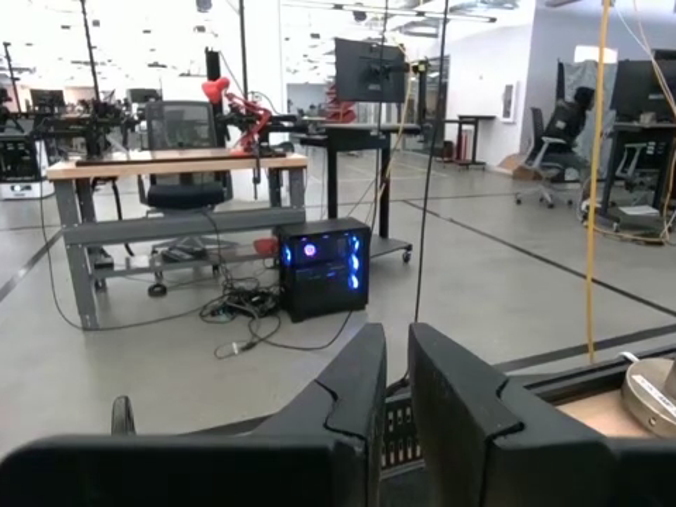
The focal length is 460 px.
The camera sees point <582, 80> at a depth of 4.244 m.
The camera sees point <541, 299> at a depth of 2.673 m.
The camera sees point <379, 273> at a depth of 3.073 m.
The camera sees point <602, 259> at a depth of 3.354 m.
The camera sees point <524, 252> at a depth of 3.501 m.
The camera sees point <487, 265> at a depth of 3.232 m.
